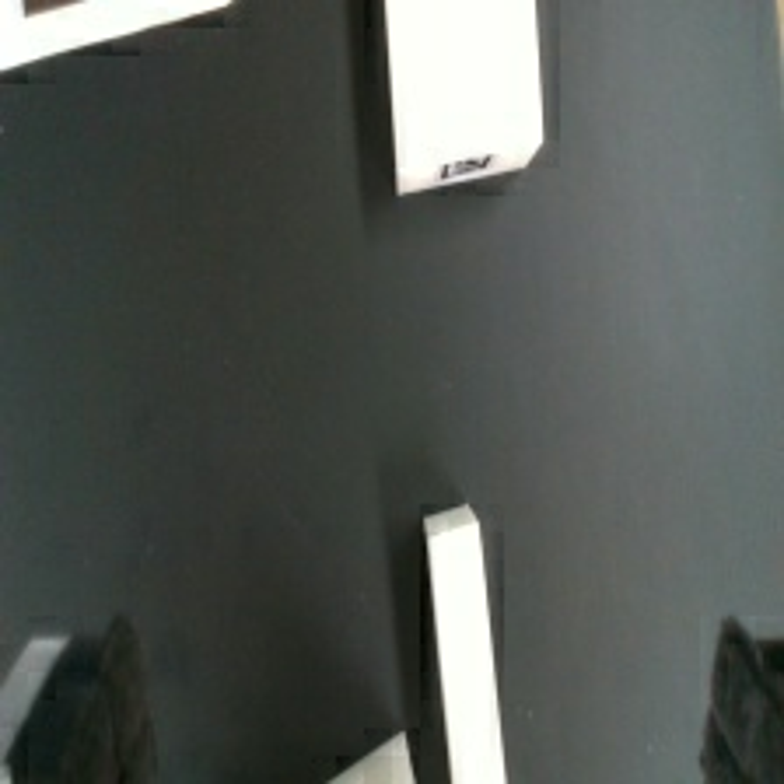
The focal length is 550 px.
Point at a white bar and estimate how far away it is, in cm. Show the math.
Location: (460, 582)
Edge pixels: (437, 650), (490, 644)
Span in the image = √((490 - 437)² + (650 - 644)²) = 53 px
Actual span ≈ 2.1 cm
Distance from the camera = focal length × actual span / span in the image = 550 × 2.1 / 53 = 21.8 cm
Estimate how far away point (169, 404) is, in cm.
24.8
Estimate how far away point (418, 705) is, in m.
0.251
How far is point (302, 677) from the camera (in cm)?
25.0
